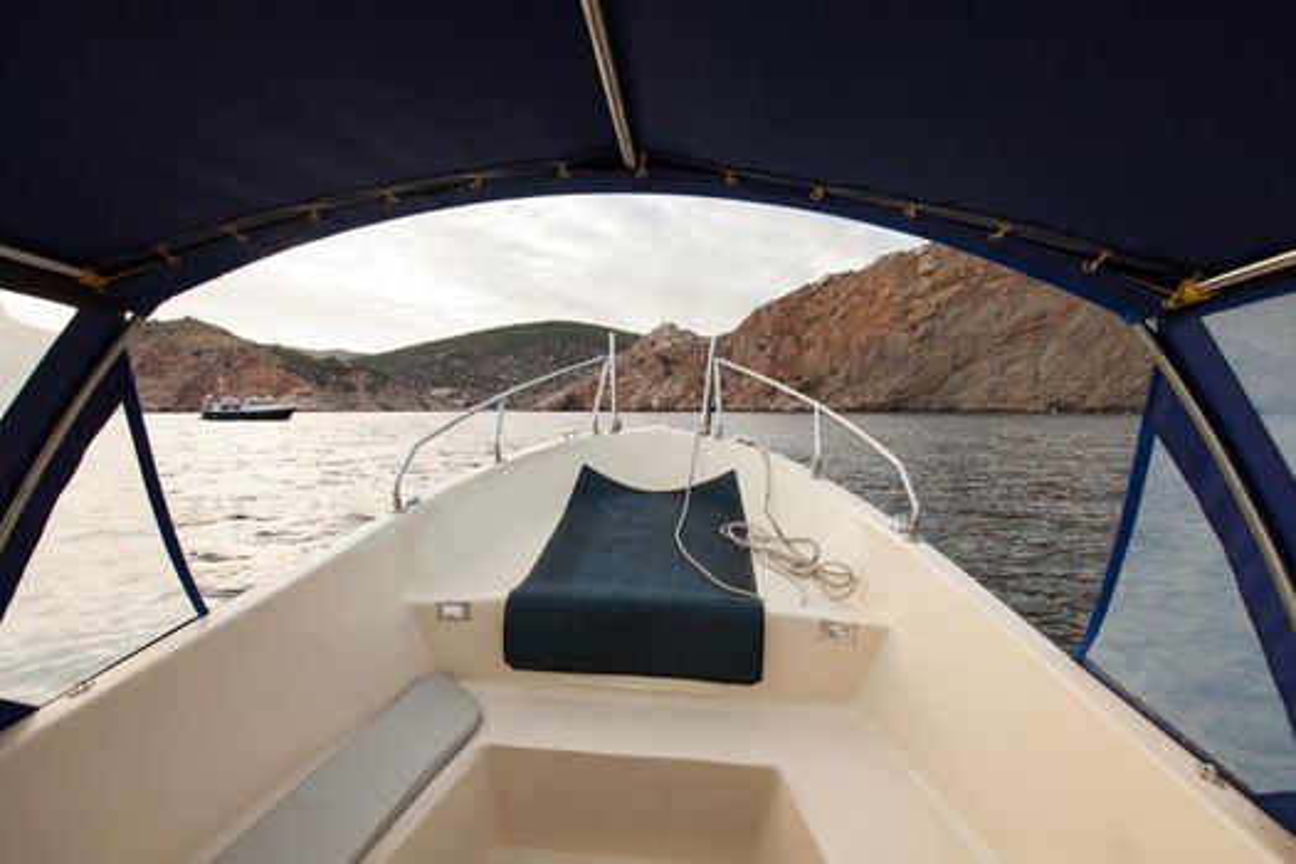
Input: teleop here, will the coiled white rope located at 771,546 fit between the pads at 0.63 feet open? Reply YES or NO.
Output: NO.
